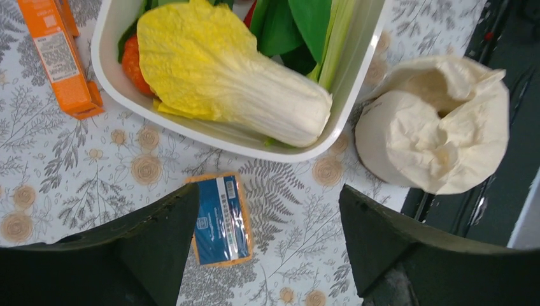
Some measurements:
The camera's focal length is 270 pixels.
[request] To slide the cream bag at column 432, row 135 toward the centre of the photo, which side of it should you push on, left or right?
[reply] Right.
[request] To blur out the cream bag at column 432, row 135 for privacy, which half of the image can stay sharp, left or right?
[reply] Left.
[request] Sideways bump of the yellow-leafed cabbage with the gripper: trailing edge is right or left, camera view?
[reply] Right.
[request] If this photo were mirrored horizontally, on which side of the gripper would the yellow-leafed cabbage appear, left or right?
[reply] Right.
